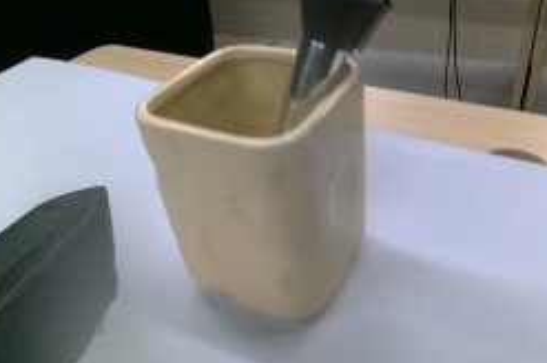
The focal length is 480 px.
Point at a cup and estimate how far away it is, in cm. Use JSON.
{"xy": [257, 182], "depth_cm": 18.0}
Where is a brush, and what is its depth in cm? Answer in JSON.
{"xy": [333, 16], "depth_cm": 19.3}
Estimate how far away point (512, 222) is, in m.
0.276
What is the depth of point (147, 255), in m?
0.284
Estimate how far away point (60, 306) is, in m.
0.073
